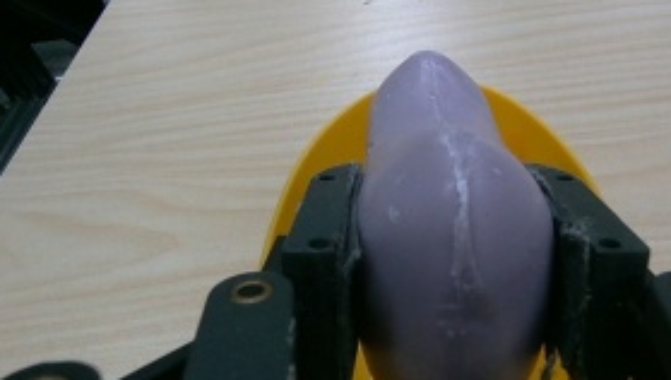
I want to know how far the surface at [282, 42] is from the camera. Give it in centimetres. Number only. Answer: 26.6
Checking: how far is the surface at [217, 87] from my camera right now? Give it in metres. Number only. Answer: 0.247
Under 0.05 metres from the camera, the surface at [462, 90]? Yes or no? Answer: no
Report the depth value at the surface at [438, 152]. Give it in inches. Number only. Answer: 3.0
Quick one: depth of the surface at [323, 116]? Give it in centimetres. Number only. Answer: 22.4
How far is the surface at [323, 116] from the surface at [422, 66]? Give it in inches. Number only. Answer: 4.5
